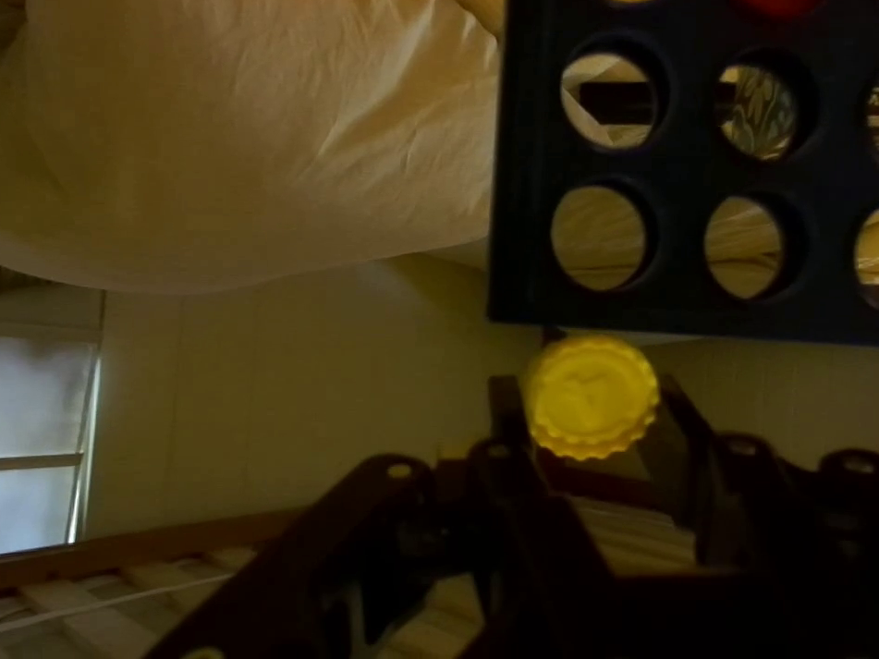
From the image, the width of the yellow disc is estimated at three centimetres.
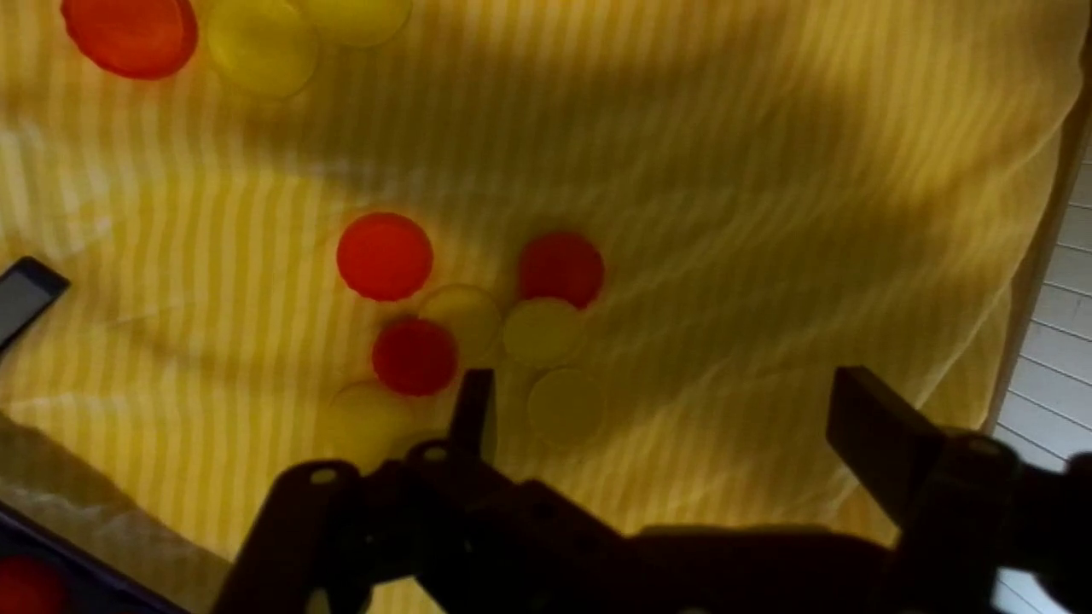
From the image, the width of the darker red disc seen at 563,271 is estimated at three centimetres.
